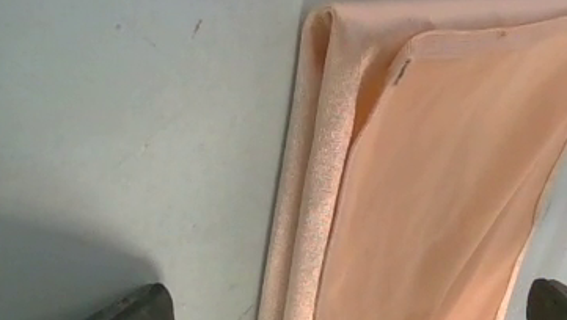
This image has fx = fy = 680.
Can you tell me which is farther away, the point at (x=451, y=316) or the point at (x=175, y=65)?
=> point at (x=451, y=316)
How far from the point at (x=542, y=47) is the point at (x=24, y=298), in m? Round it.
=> 0.20
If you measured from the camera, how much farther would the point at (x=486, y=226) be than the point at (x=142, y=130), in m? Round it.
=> 0.17
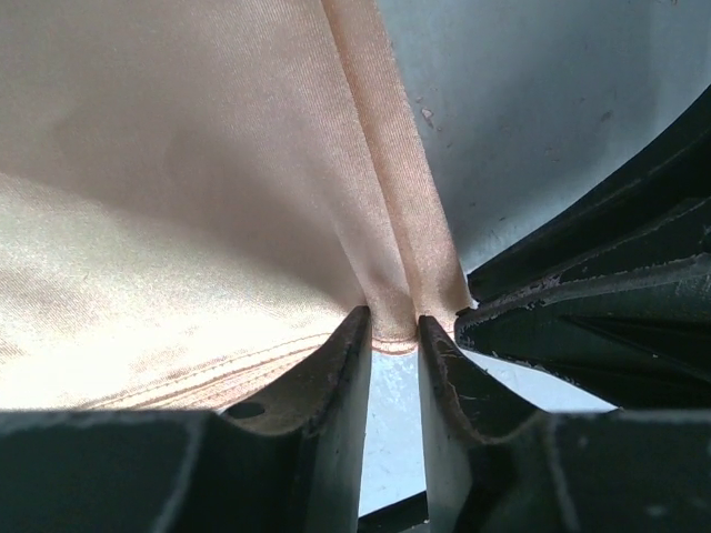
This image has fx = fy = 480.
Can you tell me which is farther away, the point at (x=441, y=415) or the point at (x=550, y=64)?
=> point at (x=550, y=64)
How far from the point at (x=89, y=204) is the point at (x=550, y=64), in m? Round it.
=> 0.13
